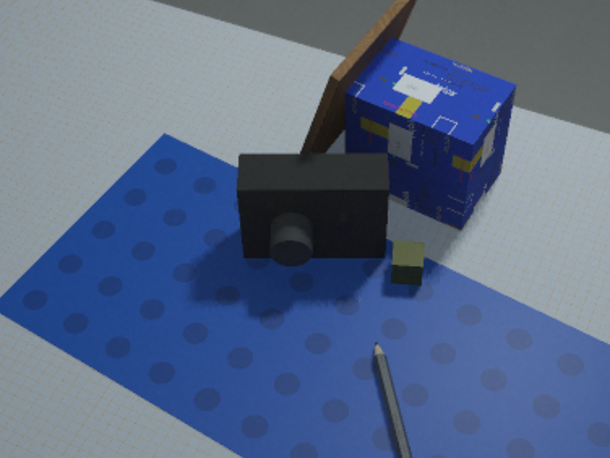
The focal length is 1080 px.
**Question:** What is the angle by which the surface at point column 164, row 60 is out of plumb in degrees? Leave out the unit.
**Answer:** 90

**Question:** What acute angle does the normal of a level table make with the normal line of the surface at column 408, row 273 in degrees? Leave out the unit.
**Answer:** 88

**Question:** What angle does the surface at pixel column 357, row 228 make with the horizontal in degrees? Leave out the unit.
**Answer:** 90

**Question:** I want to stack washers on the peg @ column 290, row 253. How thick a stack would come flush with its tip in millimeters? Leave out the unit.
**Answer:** 26

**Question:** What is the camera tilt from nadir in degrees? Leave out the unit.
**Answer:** 40

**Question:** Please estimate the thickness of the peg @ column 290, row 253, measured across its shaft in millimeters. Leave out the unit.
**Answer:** 31

